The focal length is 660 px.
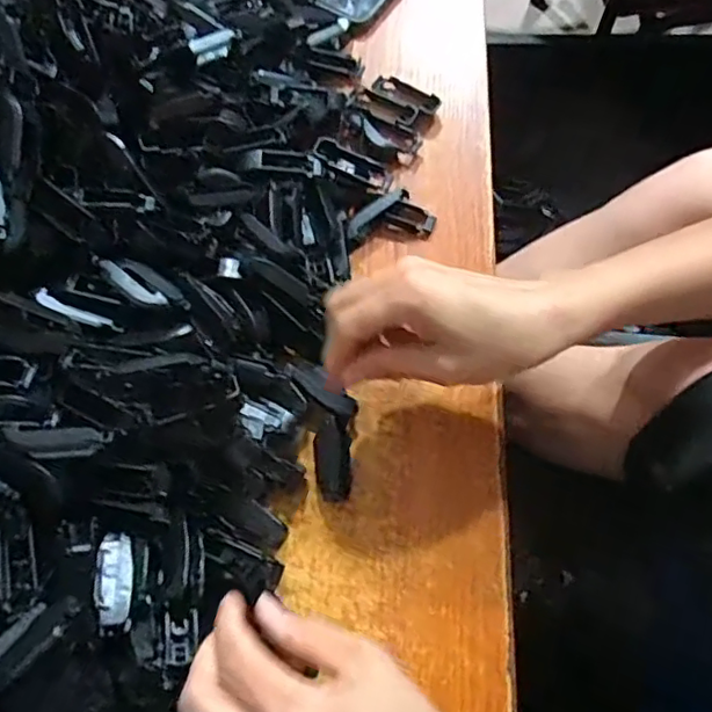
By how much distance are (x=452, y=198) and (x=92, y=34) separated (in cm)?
25.9

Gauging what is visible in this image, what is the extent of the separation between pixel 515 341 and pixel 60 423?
240mm

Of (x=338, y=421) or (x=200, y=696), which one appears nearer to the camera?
(x=200, y=696)

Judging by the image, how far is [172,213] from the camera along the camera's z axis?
0.401 m

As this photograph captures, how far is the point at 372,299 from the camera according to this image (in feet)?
1.054

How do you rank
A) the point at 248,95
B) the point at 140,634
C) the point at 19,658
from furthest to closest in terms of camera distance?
1. the point at 248,95
2. the point at 140,634
3. the point at 19,658

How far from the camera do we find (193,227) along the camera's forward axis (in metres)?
0.400

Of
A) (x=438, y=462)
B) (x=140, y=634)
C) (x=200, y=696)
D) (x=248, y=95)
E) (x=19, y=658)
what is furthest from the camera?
(x=248, y=95)

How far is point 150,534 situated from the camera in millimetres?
355

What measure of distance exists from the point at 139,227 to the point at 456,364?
0.208 m

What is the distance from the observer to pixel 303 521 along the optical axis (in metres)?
0.396

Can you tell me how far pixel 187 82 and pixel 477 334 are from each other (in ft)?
0.895

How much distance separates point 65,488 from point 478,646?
0.227 metres

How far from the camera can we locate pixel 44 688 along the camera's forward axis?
0.313 metres

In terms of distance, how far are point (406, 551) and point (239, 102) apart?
1.013ft

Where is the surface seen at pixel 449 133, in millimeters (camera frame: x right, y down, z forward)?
(67, -161, 460)

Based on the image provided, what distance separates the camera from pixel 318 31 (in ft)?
1.554

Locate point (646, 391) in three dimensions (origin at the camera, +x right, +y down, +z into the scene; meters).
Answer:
(0.164, 0.018, 0.385)

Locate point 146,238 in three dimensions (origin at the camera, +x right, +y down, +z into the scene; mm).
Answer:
(-127, -72, 387)

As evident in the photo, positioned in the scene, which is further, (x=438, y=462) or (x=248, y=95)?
(x=248, y=95)

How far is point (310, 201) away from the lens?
1.415 ft

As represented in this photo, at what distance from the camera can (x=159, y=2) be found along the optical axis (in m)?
0.440
